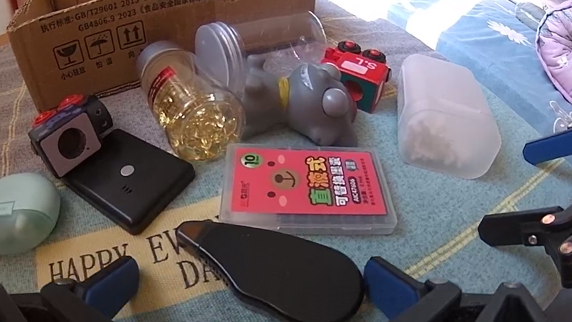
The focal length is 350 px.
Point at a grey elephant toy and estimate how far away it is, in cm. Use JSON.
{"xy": [310, 100], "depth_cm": 18.8}
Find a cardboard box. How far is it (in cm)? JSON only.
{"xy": [87, 20], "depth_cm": 20.1}
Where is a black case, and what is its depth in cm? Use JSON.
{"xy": [130, 200], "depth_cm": 17.0}
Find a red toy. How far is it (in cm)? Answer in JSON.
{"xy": [364, 72], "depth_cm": 22.4}
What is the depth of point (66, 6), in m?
0.371
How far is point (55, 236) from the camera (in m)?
0.163
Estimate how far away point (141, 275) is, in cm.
15.2
